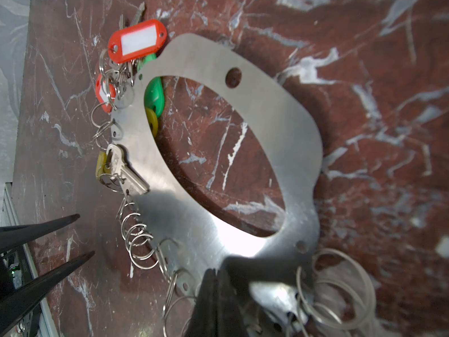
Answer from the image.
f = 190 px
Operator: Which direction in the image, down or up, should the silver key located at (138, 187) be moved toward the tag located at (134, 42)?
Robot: up
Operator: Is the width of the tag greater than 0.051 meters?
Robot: no
